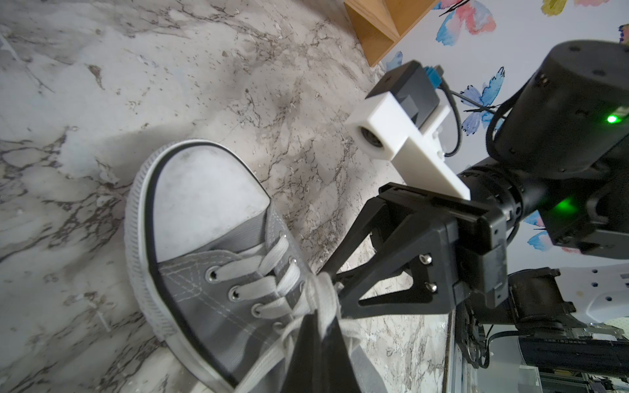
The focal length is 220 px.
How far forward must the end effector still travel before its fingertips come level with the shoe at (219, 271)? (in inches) Roughly 1.0 in.
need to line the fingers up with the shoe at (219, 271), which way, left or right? Left.
